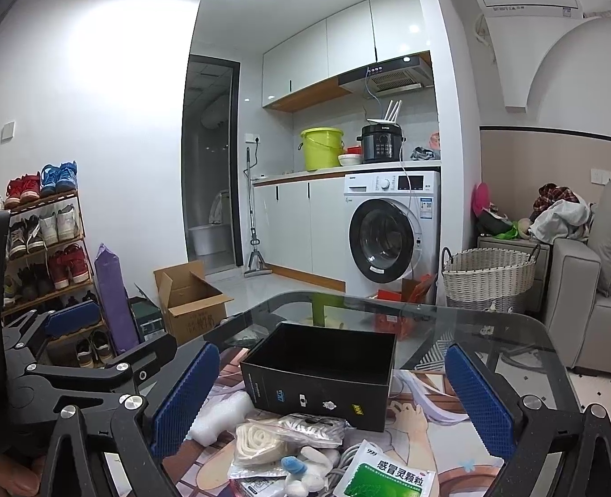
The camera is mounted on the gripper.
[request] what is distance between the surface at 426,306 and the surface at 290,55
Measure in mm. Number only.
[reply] 2532
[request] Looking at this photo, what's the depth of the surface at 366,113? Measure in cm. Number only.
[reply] 209.0
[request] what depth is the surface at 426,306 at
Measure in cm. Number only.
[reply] 59.2
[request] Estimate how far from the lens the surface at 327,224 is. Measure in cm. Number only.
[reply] 195.5
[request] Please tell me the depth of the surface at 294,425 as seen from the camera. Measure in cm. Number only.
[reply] 20.2
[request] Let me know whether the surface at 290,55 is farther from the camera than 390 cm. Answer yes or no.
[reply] No
